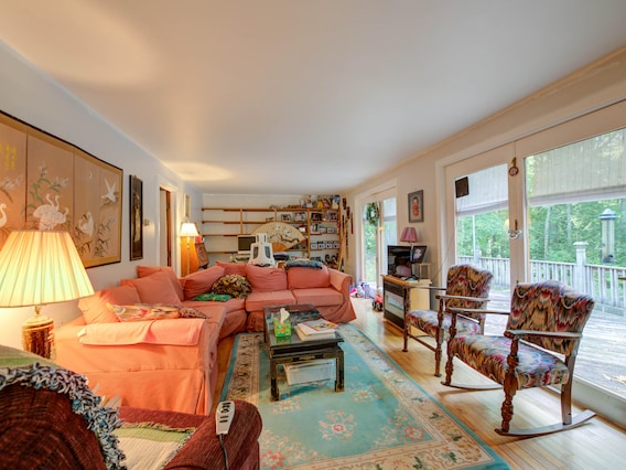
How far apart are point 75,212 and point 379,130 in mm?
2630

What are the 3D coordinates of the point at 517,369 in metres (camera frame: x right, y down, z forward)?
(1.18, 0.77, 1.60)

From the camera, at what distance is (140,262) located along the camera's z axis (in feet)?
10.5

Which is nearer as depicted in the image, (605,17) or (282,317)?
(605,17)

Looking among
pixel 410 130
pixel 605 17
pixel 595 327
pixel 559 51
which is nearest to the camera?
pixel 605 17

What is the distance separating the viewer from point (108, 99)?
2143mm

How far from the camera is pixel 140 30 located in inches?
56.3

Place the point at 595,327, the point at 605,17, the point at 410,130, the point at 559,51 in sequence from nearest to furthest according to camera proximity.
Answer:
the point at 605,17 → the point at 559,51 → the point at 595,327 → the point at 410,130

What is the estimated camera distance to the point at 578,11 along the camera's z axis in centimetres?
132

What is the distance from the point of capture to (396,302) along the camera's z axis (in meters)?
3.52

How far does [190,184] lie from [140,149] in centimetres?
216

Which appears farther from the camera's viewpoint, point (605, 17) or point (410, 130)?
point (410, 130)

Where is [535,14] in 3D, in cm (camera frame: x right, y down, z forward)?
(106, -105, 133)

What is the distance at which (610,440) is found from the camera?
1573 millimetres

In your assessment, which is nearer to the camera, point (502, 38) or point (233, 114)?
point (502, 38)

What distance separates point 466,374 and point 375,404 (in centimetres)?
95

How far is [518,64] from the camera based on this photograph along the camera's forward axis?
5.70 feet

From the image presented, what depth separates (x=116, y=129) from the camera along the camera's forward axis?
2709 mm

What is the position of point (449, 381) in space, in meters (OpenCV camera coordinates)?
(1.05, 1.13, 2.17)

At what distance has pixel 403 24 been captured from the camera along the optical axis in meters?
1.39

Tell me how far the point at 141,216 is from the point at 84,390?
3128 millimetres

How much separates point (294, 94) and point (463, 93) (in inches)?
49.2

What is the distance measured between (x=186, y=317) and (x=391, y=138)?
258 cm
